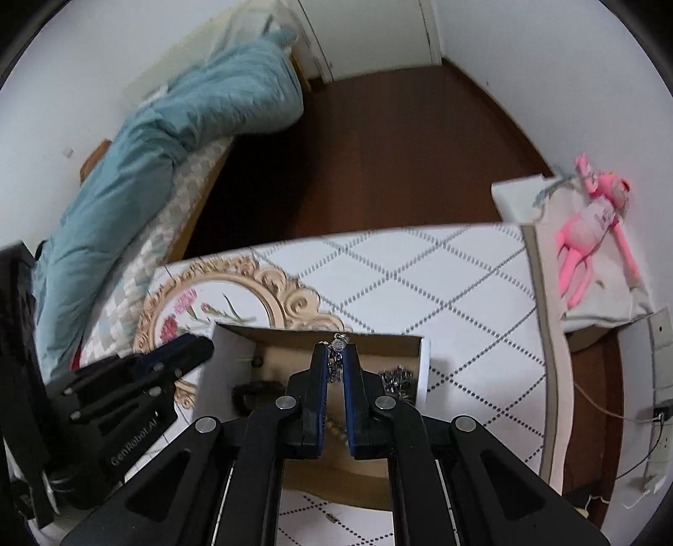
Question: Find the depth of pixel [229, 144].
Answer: 0.697m

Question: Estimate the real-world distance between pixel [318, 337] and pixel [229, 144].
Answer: 0.771m

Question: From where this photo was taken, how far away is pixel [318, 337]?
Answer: 0.194m

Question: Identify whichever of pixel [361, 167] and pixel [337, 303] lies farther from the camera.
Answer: pixel [361, 167]

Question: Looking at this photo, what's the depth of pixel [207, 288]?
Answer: 0.331m

